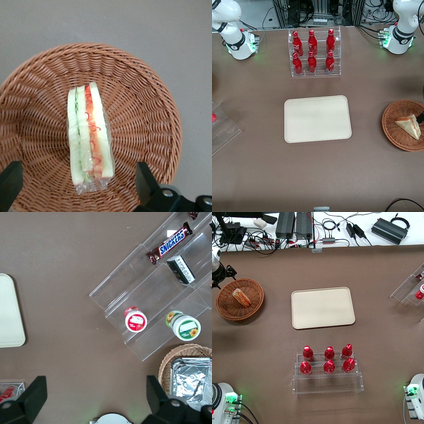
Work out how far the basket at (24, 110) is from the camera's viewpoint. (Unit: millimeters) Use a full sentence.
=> The range from the camera to the basket at (24, 110) is 313 millimeters.
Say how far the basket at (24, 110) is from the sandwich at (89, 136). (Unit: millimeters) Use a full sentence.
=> The actual distance between the basket at (24, 110) and the sandwich at (89, 136) is close to 140 millimeters.
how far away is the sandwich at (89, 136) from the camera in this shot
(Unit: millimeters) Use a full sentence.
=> The camera sees the sandwich at (89, 136) at a depth of 238 millimeters.
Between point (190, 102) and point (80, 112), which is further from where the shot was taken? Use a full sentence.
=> Ranking point (80, 112) and point (190, 102) by depth, the farther comes out as point (190, 102).
